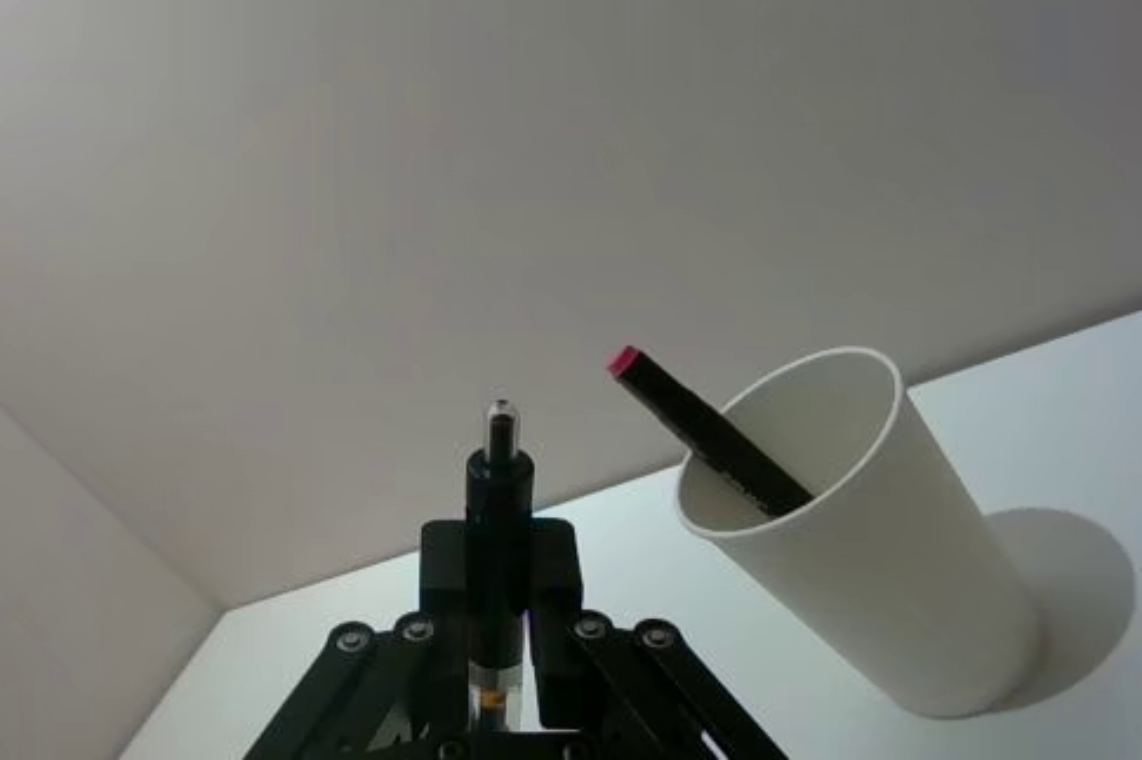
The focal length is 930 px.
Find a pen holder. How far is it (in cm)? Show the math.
Location: (891, 568)
Opposite edges: (806, 624), (945, 458)
Size in the image = sqrt((945 - 806)^2 + (624 - 458)^2) = 217 px
Real size ≈ 7.2 cm
Depth = focal length * real size / size in the image = 930 * 7.2 / 217 = 30.9 cm
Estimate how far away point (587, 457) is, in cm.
62.7
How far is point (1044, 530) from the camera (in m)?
0.35
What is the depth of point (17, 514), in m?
0.92
